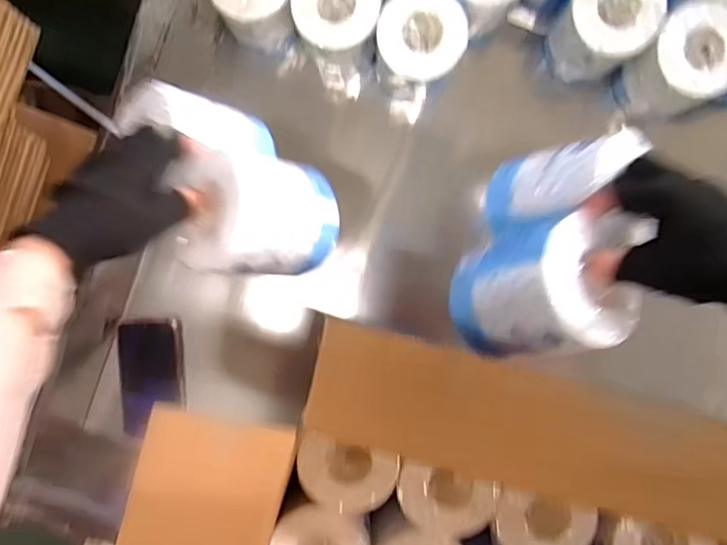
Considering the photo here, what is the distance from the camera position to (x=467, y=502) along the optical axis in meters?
0.508

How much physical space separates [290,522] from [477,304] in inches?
10.90

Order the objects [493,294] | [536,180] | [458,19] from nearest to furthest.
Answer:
1. [493,294]
2. [536,180]
3. [458,19]

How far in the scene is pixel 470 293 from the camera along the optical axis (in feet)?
1.397

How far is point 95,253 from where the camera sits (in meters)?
0.365

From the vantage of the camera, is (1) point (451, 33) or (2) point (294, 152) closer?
(1) point (451, 33)

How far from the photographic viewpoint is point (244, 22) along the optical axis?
23.66 inches

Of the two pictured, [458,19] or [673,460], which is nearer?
[673,460]

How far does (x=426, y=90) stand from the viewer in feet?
2.719

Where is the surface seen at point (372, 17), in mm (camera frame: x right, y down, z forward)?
(10, -274, 592)

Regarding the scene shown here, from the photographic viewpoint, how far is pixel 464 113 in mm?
827

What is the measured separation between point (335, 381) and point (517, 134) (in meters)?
0.457

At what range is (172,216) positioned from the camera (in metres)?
0.404

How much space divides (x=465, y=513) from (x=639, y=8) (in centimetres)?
54.8

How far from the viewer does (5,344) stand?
315mm

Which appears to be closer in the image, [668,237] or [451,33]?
[668,237]

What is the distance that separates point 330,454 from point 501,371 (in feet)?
0.636

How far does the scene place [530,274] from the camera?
37.4 cm

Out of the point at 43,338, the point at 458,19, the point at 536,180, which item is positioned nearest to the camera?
the point at 43,338

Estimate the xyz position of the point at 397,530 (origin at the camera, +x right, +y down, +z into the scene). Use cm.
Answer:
(3.3, 25.2, 52.1)

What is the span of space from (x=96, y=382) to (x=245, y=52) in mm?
482

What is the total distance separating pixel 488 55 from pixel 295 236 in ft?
1.651

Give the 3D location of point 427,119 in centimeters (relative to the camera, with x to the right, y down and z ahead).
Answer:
(9.8, -23.6, 84.8)
